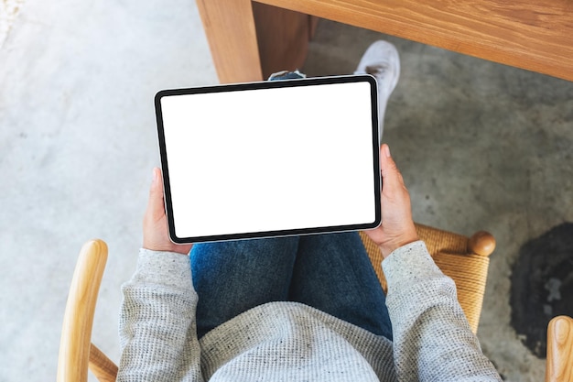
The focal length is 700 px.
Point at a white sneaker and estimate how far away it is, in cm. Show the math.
Location: (383, 73)
Endpoints: (380, 40), (381, 141)
Size in the image = sqrt((381 - 380)**2 + (141 - 40)**2) = 101 px
True size ~ 18.1 cm
Distance = focal length * true size / size in the image = 700 * 18.1 / 101 = 125.4 cm
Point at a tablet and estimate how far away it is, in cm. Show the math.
Location: (270, 158)
Endpoints: (162, 167), (378, 148)
Size in the image = sqrt((378 - 162)**2 + (167 - 148)**2) = 217 px
True size ~ 26.3 cm
Distance = focal length * true size / size in the image = 700 * 26.3 / 217 = 84.8 cm
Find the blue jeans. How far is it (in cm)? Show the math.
Location: (289, 278)
Endpoints: (192, 275), (379, 284)
Size in the image = sqrt((379 - 192)**2 + (284 - 275)**2) = 187 px
True size ~ 24.5 cm
Distance = focal length * true size / size in the image = 700 * 24.5 / 187 = 91.7 cm
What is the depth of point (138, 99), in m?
1.42
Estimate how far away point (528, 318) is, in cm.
126.6
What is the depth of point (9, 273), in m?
1.31
